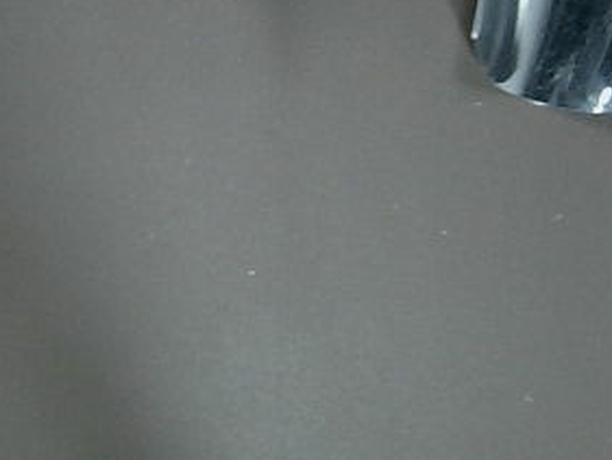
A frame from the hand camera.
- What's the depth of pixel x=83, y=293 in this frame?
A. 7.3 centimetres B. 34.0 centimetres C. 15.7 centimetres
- B
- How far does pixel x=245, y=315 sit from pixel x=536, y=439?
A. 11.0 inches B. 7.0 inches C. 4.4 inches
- C
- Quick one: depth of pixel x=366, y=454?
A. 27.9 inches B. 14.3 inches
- B
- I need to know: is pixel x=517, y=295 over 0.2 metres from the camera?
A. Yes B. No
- A
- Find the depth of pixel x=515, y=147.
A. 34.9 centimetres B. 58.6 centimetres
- A
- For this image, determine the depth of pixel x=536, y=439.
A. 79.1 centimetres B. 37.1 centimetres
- B
